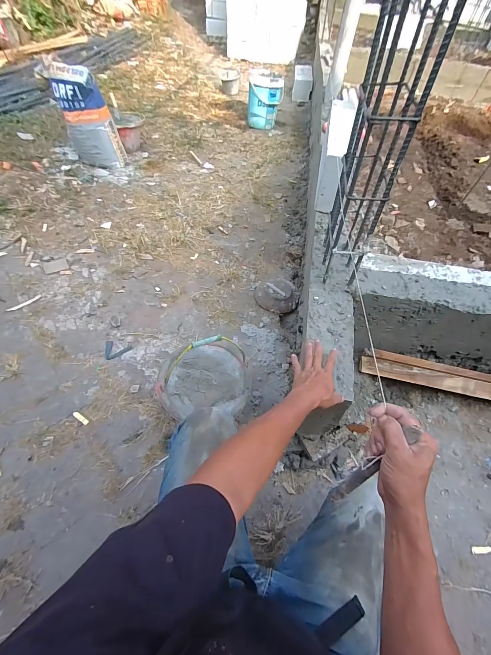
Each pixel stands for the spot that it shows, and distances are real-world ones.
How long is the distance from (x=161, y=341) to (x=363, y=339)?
0.76 m

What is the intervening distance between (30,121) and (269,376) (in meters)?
2.54

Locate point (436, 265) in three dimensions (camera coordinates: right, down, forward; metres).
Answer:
(0.733, -0.235, 1.060)

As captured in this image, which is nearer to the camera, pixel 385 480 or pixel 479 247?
pixel 385 480

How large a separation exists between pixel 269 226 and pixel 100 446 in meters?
1.38

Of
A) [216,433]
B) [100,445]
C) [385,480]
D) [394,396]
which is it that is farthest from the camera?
[394,396]

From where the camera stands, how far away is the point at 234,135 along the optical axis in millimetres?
2343

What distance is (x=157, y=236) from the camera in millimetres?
1525

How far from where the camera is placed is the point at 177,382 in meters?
0.84

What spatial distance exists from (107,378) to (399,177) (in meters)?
2.01

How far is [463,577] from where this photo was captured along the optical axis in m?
0.69

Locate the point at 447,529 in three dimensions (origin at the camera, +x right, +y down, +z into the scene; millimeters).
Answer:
(576, 575, 764)

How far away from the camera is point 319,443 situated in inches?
33.34

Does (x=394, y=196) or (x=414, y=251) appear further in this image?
(x=394, y=196)

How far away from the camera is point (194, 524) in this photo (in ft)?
0.85

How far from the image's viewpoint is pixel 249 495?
0.36 meters

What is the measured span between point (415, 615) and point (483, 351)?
0.94m

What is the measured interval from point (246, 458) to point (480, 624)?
2.716 feet

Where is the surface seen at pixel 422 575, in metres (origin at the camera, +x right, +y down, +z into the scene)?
(0.202, 0.283, 0.306)

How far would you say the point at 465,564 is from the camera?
2.338 ft

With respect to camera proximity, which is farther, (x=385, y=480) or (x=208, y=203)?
(x=208, y=203)

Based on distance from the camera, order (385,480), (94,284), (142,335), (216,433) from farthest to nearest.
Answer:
(94,284) → (142,335) → (216,433) → (385,480)

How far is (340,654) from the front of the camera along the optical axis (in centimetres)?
38.1
